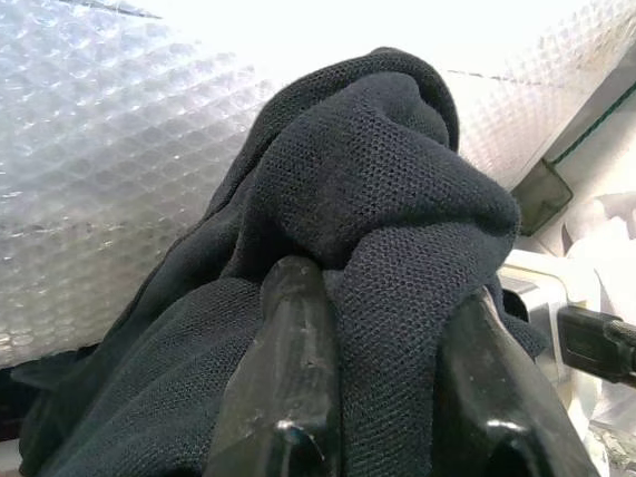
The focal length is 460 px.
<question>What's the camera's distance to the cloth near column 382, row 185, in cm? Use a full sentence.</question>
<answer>From where the picture was taken, the cloth near column 382, row 185 is about 7.4 centimeters away.</answer>
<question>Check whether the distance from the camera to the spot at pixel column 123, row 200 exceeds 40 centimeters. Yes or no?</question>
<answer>no</answer>
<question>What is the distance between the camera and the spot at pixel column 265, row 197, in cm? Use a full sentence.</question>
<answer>The range from the camera to the spot at pixel column 265, row 197 is 9.4 centimeters.</answer>
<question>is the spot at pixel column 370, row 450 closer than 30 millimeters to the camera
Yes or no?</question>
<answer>no</answer>
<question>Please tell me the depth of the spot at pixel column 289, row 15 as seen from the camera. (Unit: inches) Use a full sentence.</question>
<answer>From where the picture was taken, the spot at pixel column 289, row 15 is about 7.3 inches away.</answer>
